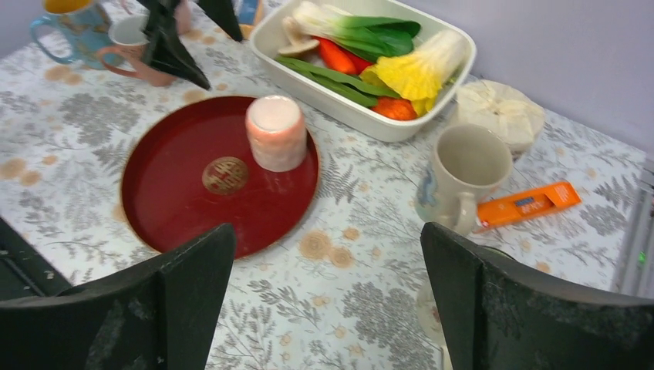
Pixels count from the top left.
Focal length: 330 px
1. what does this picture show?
a gripper's view of a table with a floral cloth, holding a dark red plate, some mugs, a white tub of vegetables and an orange item.
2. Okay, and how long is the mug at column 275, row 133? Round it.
Around 12cm
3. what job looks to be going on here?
it looks like tableware is being moved around or sorted on a table.
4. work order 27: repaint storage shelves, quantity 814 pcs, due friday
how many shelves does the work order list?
814 pcs
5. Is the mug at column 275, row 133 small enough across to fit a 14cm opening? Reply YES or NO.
YES
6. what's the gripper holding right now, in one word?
nothing
